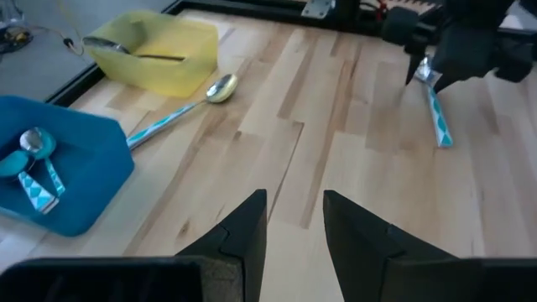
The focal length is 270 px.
For alignment with the spoon at (x=221, y=91), how should the TCP move across and up or down in its own frame? Give it in inches. Just the number. Count right and down as positive.
-3.5, -0.1
How far sideways must you move the gripper to be aligned with the blue bin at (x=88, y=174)? Give it in inches. Just the number. Positive means right.
-7.6
Compute the distance along the gripper's forward axis from the finger tips to the blue bin. Give it in inches. Just the number.
5.9
